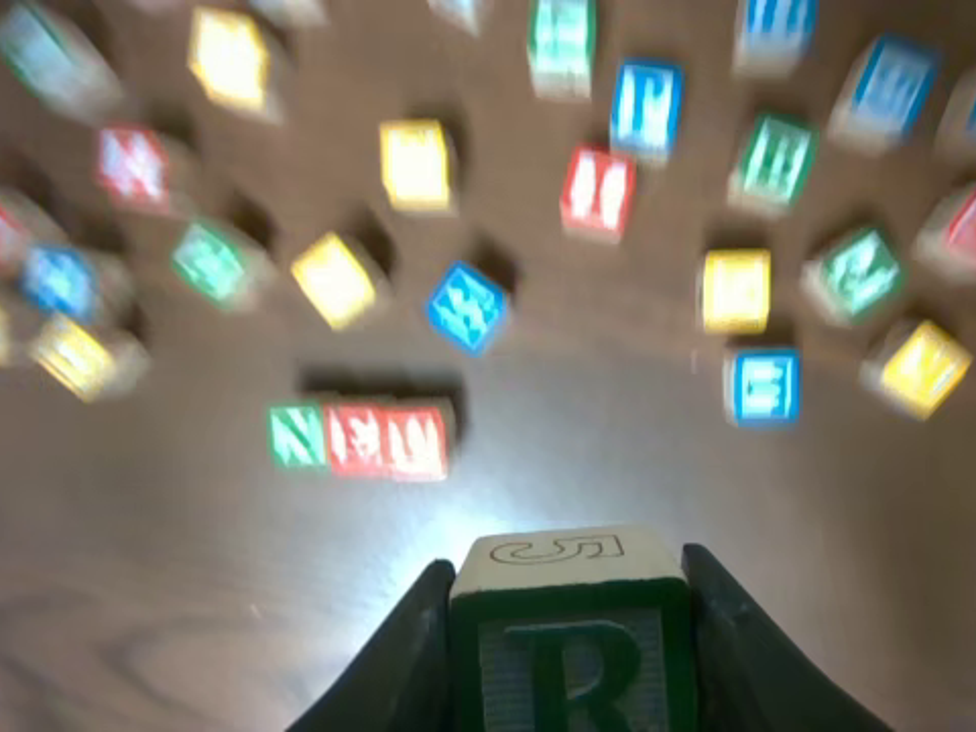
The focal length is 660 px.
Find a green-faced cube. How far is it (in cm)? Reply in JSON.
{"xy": [570, 598], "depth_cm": 7.7}
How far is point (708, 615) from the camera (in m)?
0.075
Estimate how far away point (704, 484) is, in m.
0.356
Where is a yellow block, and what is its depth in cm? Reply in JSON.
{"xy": [737, 271], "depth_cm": 31.4}
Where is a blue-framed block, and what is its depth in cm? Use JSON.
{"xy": [470, 301], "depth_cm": 32.3}
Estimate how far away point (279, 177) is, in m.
0.354
